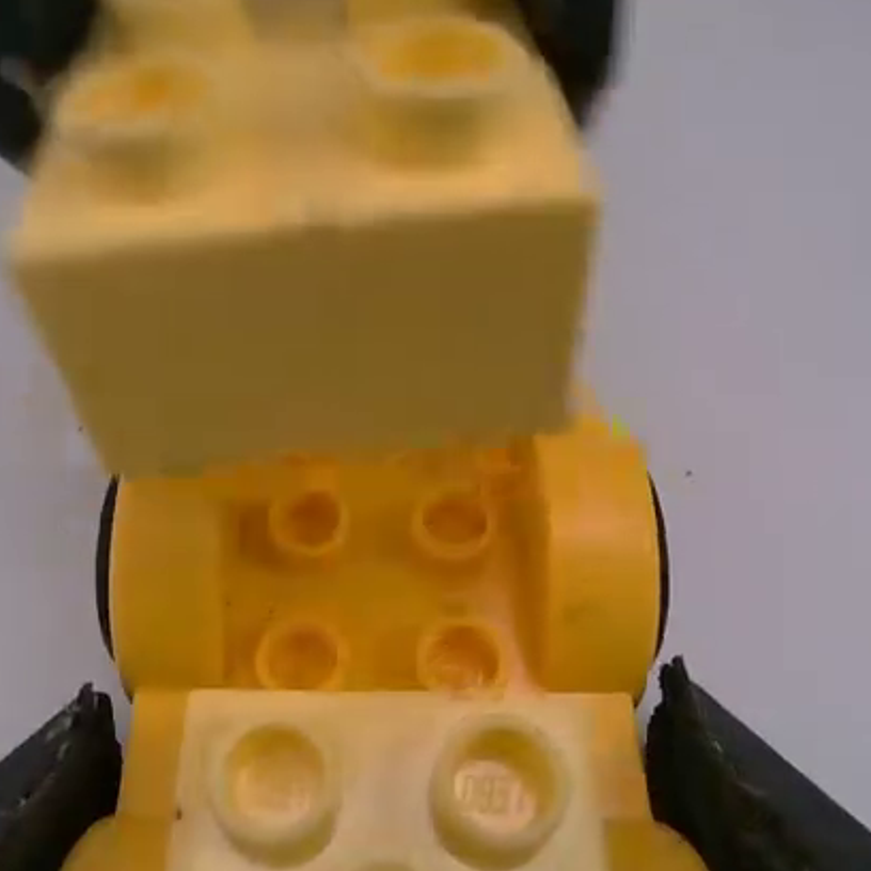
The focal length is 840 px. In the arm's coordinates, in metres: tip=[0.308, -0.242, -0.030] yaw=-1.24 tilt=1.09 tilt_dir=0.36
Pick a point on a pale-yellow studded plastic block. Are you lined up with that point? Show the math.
Pale-yellow studded plastic block: at (308, 223)
Where the gripper would land, going straight down: (362, 741)
Gap right in the image ~ 0.001 m
Gap up in the image ~ 0.009 m
Image right, in the arm's axes = (cos(yaw), sin(yaw)) = (cos(-1.24), sin(-1.24)) = (0.325, -0.946)
Image up, in the arm's axes = (-sin(yaw), cos(yaw)) = (0.946, 0.325)
Move = gap right * image right + gap up * image up = 0.001 * (0.325, -0.946) + 0.009 * (0.946, 0.325) = (0.009, 0.002) m
Goal = tip + move = (0.308, -0.242) + (0.009, 0.002) = (0.317, -0.240) m
Length of the move = sqrt(0.009**2 + 0.002**2) = 0.009 m
Lined up (within 0.02 m)? 0.009 < 0.02, so yes
